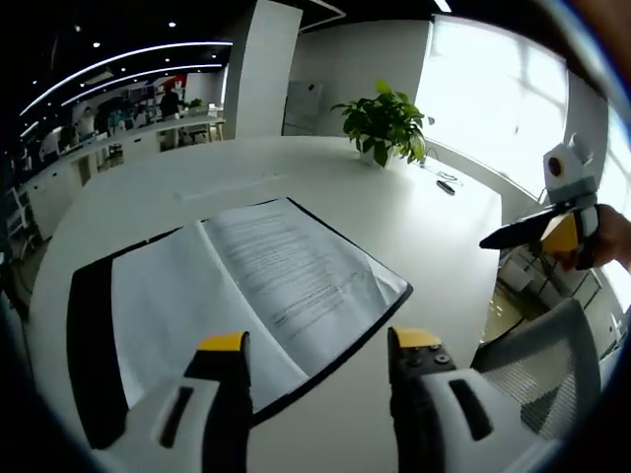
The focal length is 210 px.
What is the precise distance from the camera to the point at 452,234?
44.0cm

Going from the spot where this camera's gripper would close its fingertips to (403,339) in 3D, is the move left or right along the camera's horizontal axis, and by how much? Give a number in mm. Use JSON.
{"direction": "right", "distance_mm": 39}

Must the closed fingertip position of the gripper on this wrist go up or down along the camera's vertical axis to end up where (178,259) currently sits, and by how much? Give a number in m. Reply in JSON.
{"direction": "up", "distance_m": 0.026}

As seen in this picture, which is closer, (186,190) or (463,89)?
(186,190)

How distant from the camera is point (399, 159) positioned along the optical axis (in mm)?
1075

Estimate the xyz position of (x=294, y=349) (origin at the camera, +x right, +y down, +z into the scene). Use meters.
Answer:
(-0.023, 0.109, 0.180)

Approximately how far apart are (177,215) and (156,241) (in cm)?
9.1

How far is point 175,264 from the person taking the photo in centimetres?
23.8

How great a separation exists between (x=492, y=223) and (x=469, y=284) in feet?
1.642

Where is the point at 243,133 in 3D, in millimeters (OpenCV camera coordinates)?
(-1022, -1406, 2455)

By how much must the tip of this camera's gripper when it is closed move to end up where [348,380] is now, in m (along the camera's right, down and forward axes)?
(0.026, 0.081, 0.049)

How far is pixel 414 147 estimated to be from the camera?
29.31 inches

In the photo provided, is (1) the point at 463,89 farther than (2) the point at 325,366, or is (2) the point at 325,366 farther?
(1) the point at 463,89

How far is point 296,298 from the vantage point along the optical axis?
230 millimetres

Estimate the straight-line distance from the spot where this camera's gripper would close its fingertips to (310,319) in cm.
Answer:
9.9

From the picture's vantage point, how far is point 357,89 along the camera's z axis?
2261 mm

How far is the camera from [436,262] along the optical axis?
1.104ft

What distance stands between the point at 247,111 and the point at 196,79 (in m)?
4.095

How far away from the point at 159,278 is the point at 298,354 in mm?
205

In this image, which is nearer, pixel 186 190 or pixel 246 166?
pixel 186 190

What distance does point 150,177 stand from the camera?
18.71 inches

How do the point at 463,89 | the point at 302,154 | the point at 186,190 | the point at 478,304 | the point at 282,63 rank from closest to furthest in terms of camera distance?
the point at 478,304 < the point at 186,190 < the point at 302,154 < the point at 463,89 < the point at 282,63

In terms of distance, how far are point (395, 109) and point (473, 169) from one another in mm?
1655

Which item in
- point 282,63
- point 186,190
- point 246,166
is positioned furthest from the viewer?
point 282,63

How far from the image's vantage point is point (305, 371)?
16.2 centimetres

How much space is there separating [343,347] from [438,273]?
0.226m

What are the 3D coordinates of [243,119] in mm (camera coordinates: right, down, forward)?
(-999, -1558, 2326)
